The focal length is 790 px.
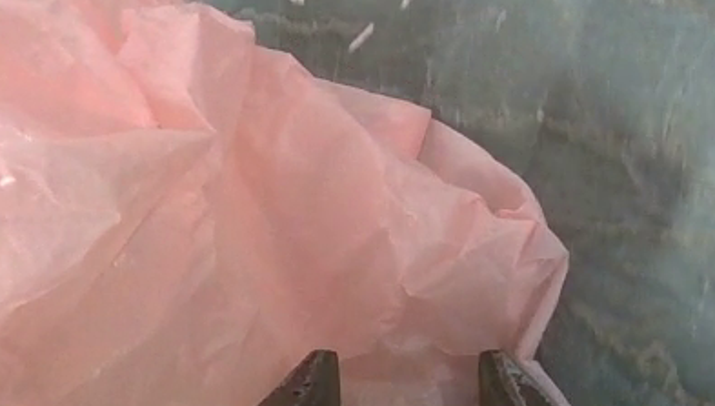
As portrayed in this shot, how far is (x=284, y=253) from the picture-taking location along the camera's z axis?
151mm

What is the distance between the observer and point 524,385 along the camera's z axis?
0.117 m

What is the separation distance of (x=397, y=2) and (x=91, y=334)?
0.088 m

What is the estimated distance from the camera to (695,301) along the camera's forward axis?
0.413 ft

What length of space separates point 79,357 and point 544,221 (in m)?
0.085

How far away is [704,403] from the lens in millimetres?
125

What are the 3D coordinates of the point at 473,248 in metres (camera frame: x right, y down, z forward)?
(0.022, 0.009, 0.146)

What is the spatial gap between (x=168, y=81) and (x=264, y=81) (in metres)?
0.018

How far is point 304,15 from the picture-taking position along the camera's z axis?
0.597 ft

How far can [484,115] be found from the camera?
15.2cm

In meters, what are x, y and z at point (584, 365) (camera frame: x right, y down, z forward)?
(0.042, 0.029, 0.139)

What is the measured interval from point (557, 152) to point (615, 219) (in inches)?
0.65

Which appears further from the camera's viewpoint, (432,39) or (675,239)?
(432,39)

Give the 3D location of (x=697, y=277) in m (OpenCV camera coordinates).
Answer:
(0.057, 0.012, 0.126)

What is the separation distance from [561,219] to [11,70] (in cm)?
10.2

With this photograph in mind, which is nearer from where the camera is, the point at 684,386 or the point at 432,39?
the point at 684,386

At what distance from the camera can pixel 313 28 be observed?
180 mm

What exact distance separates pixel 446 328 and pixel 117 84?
0.247ft

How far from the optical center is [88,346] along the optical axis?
13.5 centimetres

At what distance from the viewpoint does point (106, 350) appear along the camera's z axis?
136mm
